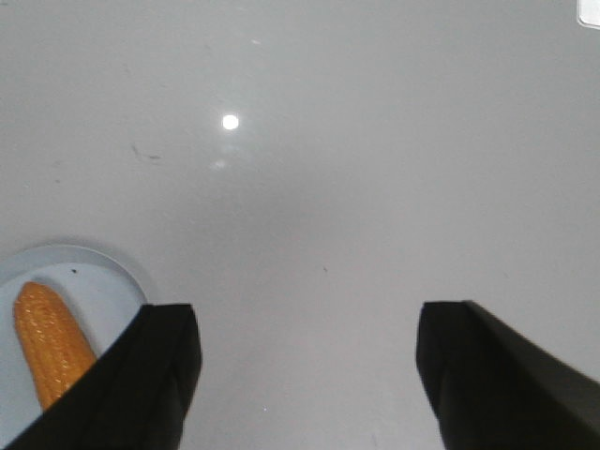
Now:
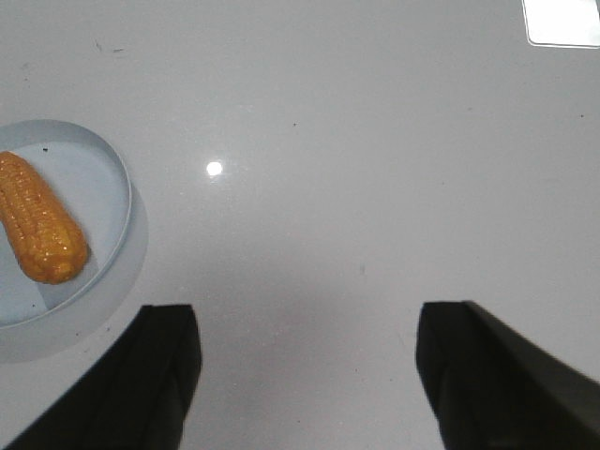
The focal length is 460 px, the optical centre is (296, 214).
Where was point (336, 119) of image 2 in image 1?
[371, 274]
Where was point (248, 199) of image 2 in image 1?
[274, 357]
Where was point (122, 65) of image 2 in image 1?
[157, 177]
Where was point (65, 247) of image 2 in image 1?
hidden
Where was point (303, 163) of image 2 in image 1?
[333, 322]
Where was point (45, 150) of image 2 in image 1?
[74, 271]
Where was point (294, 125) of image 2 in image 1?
[329, 274]
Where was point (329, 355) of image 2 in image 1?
out of view
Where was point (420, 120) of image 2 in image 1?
[458, 287]
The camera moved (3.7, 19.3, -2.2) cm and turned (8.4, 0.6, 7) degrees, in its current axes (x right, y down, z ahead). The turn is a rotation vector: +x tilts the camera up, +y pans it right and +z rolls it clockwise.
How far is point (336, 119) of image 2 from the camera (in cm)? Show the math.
Match in image 1: (371, 274)
Lens distortion: small
Without the rotation = (371, 274) rotated by (-8.4, -0.6, -7) degrees = (379, 334)
Disparity in y = 334 - 119 = 215 px
Pixels from centre = 334 - 214 = 120 px
Depth = (focal length * move down - pixels from centre * move ahead) / disparity = (460 * 19.3 - 120 * (-2.2)) / 215 = (8878 - (-264)) / 215 = 9142 / 215 = 42.5 cm
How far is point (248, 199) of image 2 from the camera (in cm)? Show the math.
Match in image 1: (274, 357)
Lens distortion: small
Without the rotation = (274, 357) rotated by (-8.4, -0.6, -7) degrees = (291, 437)
Disparity in y = 437 - 199 = 238 px
Pixels from centre = 437 - 214 = 223 px
Depth = (focal length * move down - pixels from centre * move ahead) / disparity = (460 * 19.3 - 223 * (-2.2)) / 238 = (8878 - (-490.6)) / 238 = 9368.6 / 238 = 39.4 cm
